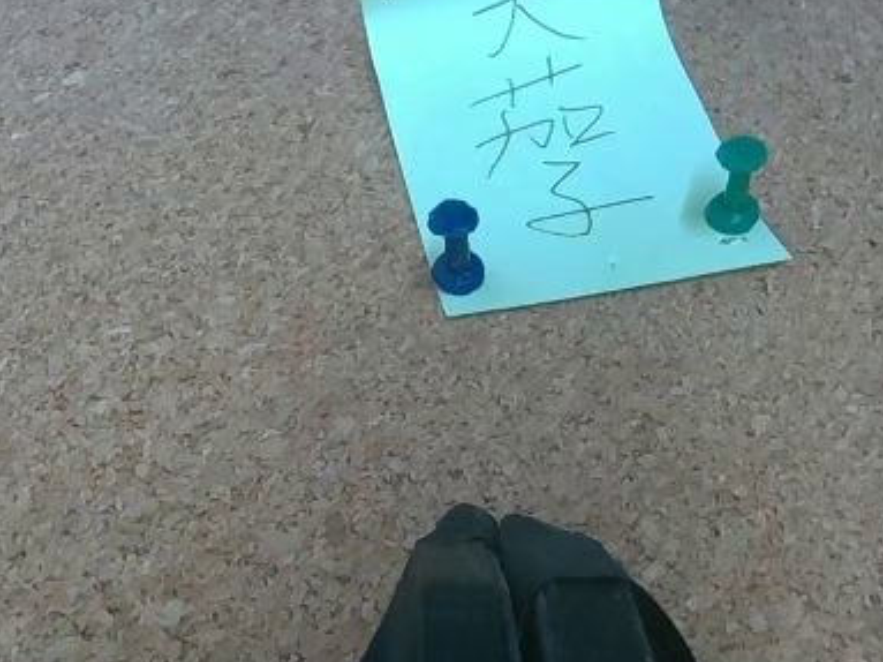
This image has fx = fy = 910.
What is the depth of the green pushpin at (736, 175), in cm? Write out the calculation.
Real size ≈ 1.4 cm
Opposite edges: (729, 236), (741, 138)
Size in pixels = √((741 − 729)² + (236 − 138)²) = 99 px
Distance from the camera = focal length × real size / size in pixels = 910 × 1.4 / 99 = 12.9 cm
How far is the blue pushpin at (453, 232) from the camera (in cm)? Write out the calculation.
Real size ≈ 1.4 cm
Opposite edges: (451, 199), (459, 293)
Size in pixels = √((459 − 451)² + (293 − 199)²) = 94 px
Distance from the camera = focal length × real size / size in pixels = 910 × 1.4 / 94 = 13.6 cm
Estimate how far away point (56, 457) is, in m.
0.119
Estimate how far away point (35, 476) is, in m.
0.118
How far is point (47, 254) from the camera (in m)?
0.140
